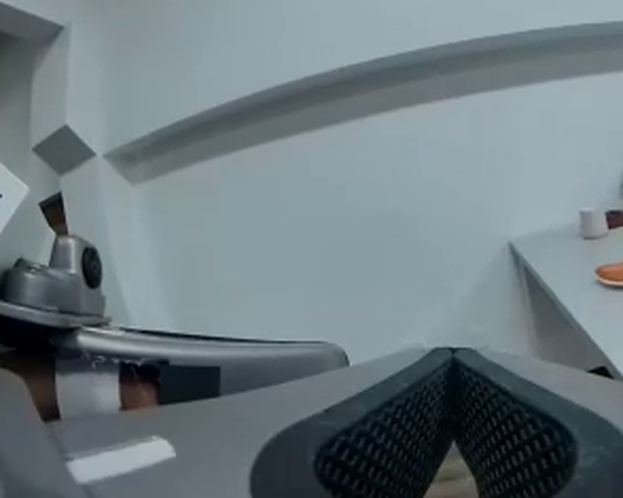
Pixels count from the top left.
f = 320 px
Q: Tell me if the spot at <221, 263> is beyond 800 mm from the camera.
A: yes
Q: Between the spot at <571, 354> and the spot at <350, 145>, what's the distance?
A: Around 1226 mm, point to point.
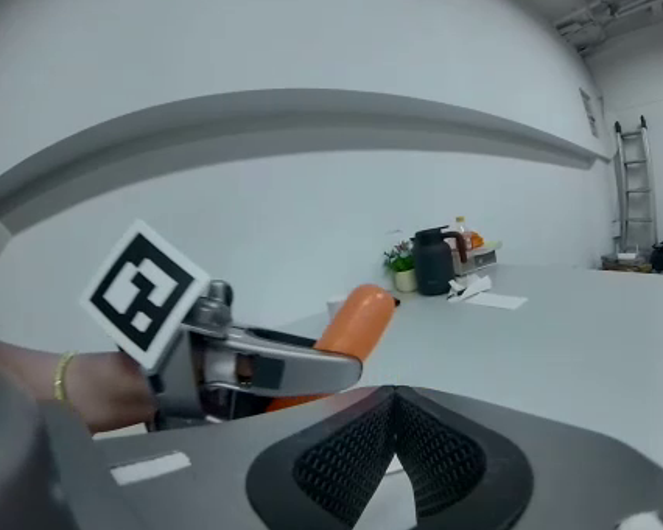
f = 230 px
Q: Tell me if the sausage seen at <347, 330> is beyond 300 mm from the camera.
A: no
Q: Between the sausage seen at <347, 330> and the spot at <441, 213>, what's the distance?
A: Around 937 mm, point to point.
